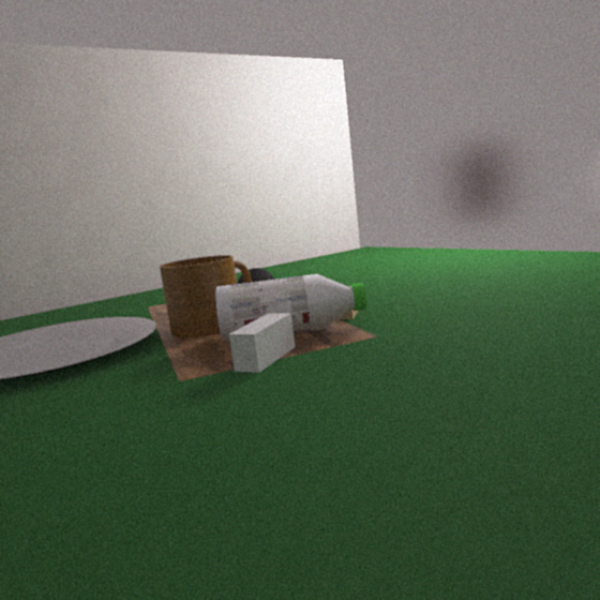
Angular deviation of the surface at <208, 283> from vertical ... 0°
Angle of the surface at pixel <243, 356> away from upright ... 0°
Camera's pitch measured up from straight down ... 79°
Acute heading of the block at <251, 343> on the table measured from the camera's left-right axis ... 65°
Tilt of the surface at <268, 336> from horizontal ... 90°
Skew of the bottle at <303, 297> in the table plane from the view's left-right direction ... 3°
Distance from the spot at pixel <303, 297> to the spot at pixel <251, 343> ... 4 in
